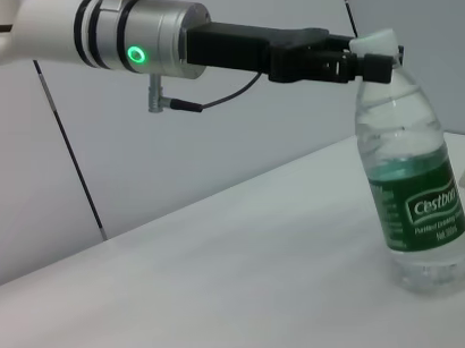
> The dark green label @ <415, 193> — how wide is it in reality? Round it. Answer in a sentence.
The real width of the dark green label @ <415, 193> is roughly 2 in.
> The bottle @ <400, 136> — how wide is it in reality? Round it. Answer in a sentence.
The real width of the bottle @ <400, 136> is roughly 2 in.
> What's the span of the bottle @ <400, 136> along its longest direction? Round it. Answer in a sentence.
In the real world, the longest dimension of the bottle @ <400, 136> is about 7 in.
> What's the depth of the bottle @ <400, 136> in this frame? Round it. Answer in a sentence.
Measured from the camera, the bottle @ <400, 136> is 18 in away.
